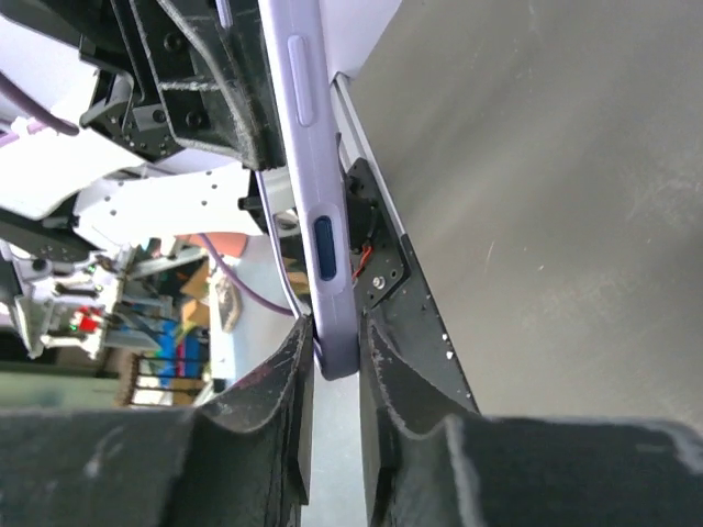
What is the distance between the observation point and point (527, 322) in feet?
1.04

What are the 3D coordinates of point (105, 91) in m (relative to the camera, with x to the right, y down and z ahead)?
(-0.171, -0.122, 0.297)

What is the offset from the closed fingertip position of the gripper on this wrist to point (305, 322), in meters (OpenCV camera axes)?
(-0.010, -0.003, -0.015)

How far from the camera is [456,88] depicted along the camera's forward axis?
437 millimetres

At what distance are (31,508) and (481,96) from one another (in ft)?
1.44

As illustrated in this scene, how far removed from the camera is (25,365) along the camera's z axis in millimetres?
4591

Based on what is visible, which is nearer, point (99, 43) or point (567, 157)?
point (99, 43)

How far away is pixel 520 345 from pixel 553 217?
9.7 centimetres

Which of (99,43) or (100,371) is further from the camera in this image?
(100,371)

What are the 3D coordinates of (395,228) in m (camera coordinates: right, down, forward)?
(0.049, -0.042, 0.473)

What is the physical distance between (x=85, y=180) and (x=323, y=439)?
1.189 ft

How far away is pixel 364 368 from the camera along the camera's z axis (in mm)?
105

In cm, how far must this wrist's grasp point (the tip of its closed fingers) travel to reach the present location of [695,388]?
20.6

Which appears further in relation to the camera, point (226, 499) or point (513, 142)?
point (513, 142)

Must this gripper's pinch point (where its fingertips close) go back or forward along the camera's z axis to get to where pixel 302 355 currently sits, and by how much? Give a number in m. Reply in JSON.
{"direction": "back", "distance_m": 0.041}

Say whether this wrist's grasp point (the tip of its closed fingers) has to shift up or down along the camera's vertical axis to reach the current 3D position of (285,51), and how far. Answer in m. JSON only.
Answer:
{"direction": "up", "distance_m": 0.066}

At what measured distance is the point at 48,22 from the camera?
0.24m

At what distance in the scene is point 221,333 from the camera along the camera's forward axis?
34.61 inches

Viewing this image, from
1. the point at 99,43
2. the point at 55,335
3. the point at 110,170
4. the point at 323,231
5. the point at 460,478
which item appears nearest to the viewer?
the point at 460,478

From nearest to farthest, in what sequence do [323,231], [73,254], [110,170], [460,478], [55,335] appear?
[460,478]
[323,231]
[110,170]
[73,254]
[55,335]

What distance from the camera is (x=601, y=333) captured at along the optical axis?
10.66 inches

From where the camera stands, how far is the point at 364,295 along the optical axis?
1.573 ft

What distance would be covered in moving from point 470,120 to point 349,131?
239 mm

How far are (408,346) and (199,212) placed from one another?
9.61 inches

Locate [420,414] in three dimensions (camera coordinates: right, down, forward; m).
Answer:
(0.011, 0.025, 0.071)

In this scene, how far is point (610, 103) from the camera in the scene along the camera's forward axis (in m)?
0.30

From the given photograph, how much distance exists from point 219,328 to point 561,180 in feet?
2.46
